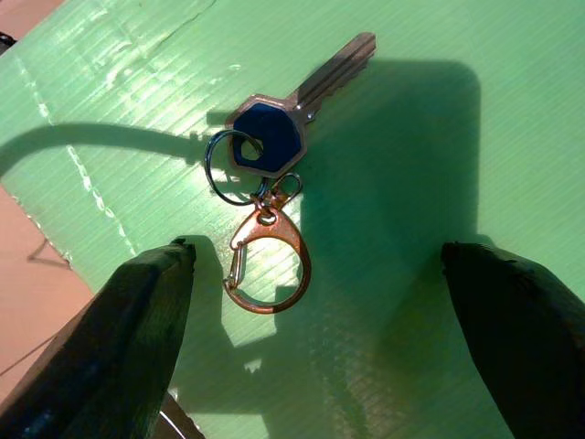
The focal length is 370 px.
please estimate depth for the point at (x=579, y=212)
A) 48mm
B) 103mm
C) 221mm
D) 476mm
B
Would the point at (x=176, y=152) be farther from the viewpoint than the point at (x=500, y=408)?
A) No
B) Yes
B
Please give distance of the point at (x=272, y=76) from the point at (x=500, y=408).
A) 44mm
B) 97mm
B
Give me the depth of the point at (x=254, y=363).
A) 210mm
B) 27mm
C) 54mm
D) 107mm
D
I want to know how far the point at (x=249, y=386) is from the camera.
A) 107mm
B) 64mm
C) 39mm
A
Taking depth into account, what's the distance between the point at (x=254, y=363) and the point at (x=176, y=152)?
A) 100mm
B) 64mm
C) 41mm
B
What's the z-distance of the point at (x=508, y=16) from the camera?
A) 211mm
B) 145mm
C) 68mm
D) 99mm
D
